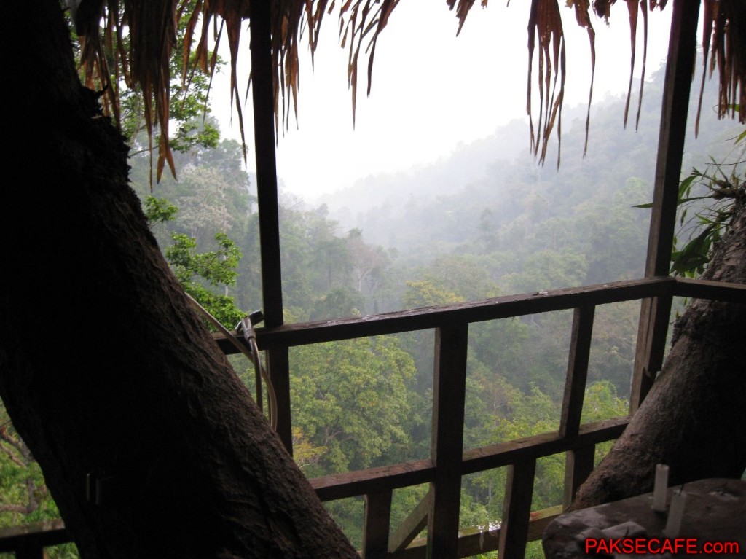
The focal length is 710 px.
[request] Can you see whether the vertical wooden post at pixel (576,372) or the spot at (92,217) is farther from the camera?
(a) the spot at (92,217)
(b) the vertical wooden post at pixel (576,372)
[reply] (b)
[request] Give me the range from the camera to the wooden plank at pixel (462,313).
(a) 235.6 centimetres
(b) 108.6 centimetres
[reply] (a)
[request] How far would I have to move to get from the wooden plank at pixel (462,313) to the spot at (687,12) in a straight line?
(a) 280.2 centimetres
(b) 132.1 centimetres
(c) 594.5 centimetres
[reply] (b)
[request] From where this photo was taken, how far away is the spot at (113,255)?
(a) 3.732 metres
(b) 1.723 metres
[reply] (b)
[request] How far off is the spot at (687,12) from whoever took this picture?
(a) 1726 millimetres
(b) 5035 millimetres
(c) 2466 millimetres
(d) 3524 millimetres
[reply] (c)
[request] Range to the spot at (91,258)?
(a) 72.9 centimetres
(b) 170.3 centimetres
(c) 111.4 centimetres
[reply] (b)
